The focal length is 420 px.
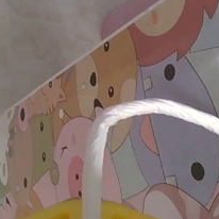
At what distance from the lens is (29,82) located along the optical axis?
0.383 meters

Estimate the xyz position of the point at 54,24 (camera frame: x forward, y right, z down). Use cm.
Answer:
(41.5, -5.5, -8.5)

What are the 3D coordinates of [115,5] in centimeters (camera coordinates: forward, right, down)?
(46.9, 0.7, -11.8)

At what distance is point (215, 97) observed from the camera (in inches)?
5.78

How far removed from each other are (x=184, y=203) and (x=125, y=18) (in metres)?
0.289

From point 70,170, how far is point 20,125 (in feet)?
0.235

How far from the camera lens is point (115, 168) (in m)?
0.187

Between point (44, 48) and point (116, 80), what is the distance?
22.2 centimetres

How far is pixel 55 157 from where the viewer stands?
9.57 inches

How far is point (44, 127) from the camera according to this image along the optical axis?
10.05 inches

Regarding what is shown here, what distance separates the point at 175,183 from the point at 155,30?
0.199 feet

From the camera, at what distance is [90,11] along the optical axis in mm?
447

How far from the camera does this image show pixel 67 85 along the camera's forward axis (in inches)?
9.07

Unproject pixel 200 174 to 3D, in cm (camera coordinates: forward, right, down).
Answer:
(15.1, 3.2, 2.3)

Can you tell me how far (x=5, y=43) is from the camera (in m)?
0.379

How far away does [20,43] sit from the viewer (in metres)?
0.388

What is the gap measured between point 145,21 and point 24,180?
15.2 cm
